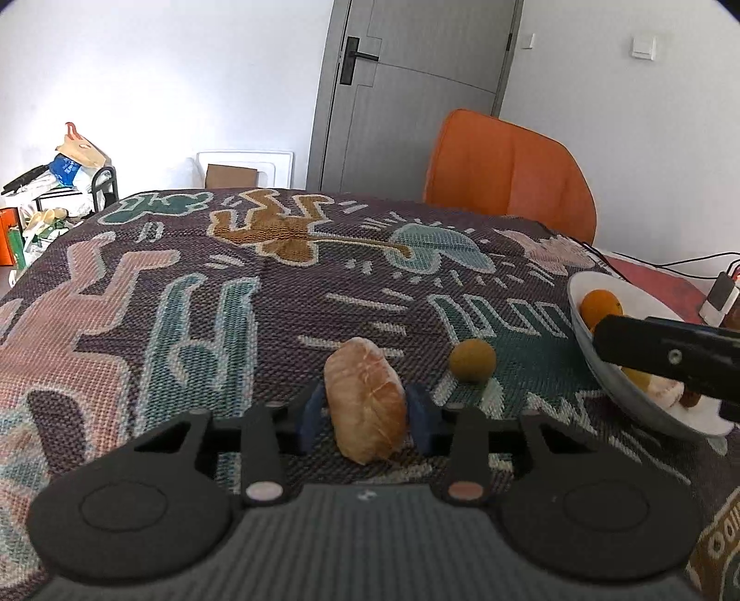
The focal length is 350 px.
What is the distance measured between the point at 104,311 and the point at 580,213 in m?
0.91

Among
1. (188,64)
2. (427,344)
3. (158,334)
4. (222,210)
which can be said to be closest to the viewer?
(158,334)

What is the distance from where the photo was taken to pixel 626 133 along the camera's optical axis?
0.76 m

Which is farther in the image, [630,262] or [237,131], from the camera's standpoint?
[237,131]

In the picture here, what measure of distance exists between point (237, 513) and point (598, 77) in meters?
1.43

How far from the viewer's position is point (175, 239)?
274 millimetres

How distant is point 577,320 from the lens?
21.2cm

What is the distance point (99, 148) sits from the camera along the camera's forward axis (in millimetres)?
1195

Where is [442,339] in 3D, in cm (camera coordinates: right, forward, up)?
(5.0, 22.4, -2.0)

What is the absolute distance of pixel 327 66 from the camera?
123.5 centimetres

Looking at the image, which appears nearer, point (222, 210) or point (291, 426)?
point (291, 426)

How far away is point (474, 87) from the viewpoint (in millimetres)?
1372

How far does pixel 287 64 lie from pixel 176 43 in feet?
1.82

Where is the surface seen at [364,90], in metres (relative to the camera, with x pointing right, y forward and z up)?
(-0.009, 1.335, 0.988)

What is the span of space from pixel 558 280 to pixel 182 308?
1.174ft

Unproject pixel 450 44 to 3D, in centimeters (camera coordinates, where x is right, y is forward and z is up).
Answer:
(39.6, 122.8, 124.2)

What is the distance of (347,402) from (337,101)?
156.1 cm

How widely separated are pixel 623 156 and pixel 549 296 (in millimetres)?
941

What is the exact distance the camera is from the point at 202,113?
125.8 cm

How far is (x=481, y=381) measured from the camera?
197mm

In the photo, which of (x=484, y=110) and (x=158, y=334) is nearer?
(x=158, y=334)

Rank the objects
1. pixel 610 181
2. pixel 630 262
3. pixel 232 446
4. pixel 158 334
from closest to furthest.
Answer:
pixel 232 446 < pixel 158 334 < pixel 630 262 < pixel 610 181

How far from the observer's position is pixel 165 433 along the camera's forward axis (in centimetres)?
7.7
